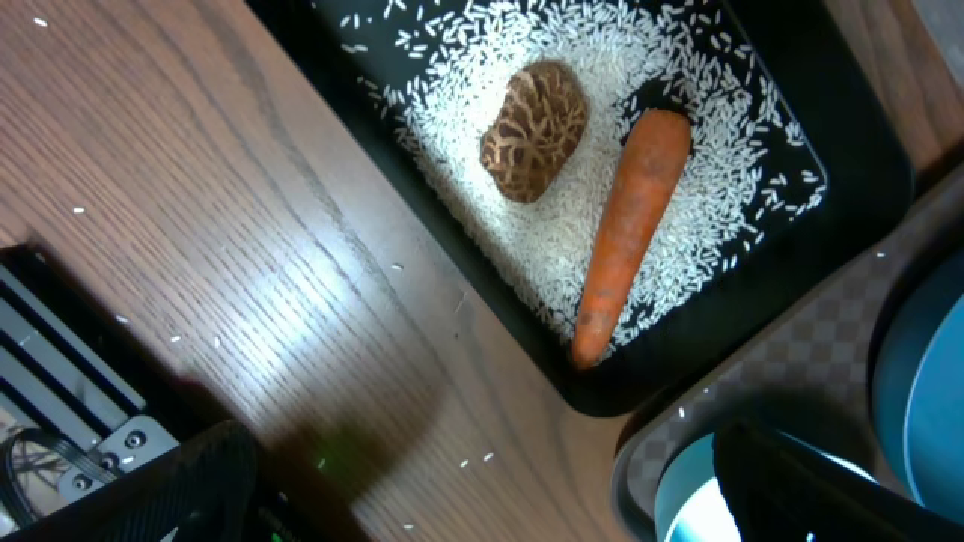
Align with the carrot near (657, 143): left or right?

right

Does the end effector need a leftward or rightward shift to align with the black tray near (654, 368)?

right

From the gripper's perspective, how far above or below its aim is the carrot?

1.1 in up

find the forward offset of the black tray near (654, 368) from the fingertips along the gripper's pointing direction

approx. 5.2 in

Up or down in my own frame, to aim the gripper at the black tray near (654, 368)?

down

